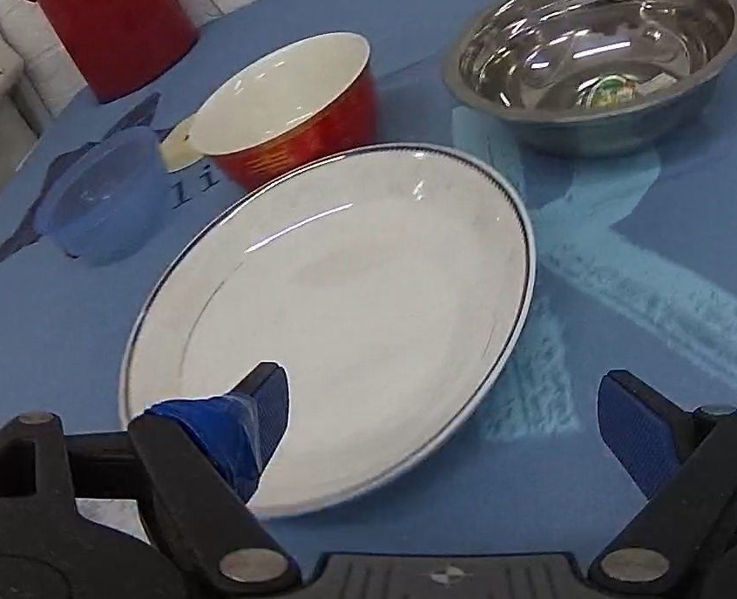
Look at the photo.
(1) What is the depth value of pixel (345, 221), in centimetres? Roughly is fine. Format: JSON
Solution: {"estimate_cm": 30}
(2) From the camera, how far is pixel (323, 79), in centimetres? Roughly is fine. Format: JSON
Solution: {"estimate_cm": 36}
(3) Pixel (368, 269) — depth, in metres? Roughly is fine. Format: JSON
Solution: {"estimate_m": 0.28}
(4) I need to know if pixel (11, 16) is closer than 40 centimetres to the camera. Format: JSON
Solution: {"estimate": false}
